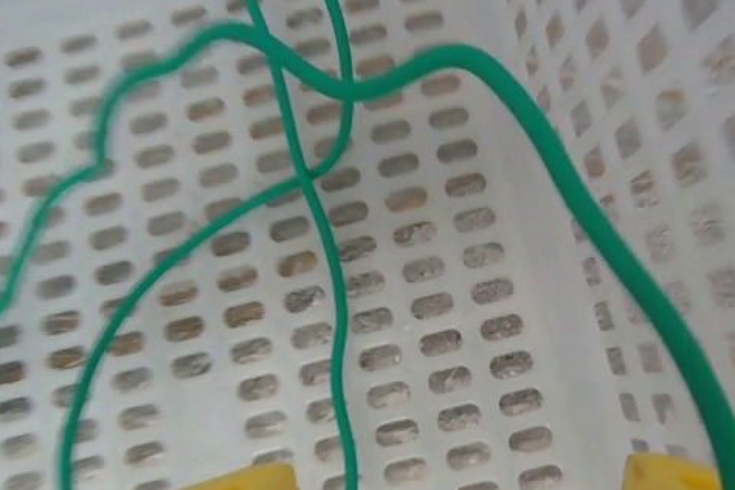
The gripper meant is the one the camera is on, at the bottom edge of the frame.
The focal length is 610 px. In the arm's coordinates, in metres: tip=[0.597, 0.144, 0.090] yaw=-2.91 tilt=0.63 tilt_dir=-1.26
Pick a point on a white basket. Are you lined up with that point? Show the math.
White basket: at (732, 47)
Spot straight below the gripper: (472, 446)
Offset right in the picture ≈ 0.039 m
Offset up in the picture ≈ 0.061 m
Picture right, in the arm's axes = (cos(yaw), sin(yaw)) = (cos(-2.91), sin(-2.91)) = (-0.973, -0.230)
Picture up, in the arm's axes = (-sin(yaw), cos(yaw)) = (0.230, -0.973)
Move = offset right × picture right + offset up × picture up = 0.039 × (-0.973, -0.230) + 0.061 × (0.230, -0.973) = (-0.024, -0.068) m
New position = tip + move = (0.597, 0.144) + (-0.024, -0.068) = (0.573, 0.076) m
Length of the move = √((-0.024)² + (-0.068)²) = 0.072 m
Lined up (within 0.02 m)? 0.072 ≥ 0.02, so no
